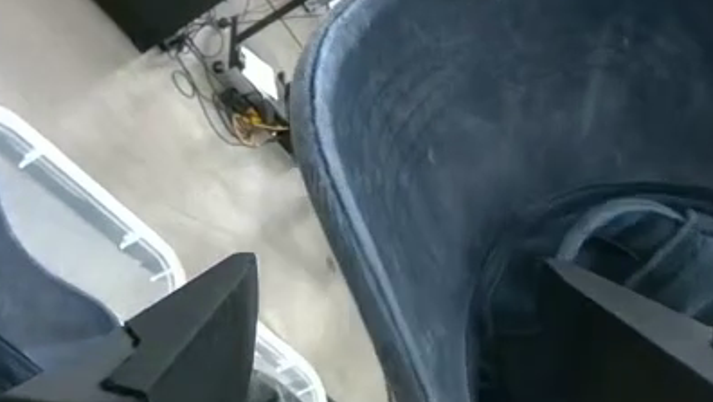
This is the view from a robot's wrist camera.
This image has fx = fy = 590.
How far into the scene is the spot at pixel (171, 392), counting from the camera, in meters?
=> Roughly 0.067 meters.
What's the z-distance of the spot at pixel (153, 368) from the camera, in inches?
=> Roughly 2.6 inches.
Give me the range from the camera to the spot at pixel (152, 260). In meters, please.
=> Roughly 0.422 meters.
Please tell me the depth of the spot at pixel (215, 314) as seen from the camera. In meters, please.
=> Roughly 0.081 meters.
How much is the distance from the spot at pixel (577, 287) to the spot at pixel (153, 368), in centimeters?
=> Roughly 6.3 centimeters.
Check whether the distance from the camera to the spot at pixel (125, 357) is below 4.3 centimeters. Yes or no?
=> No.
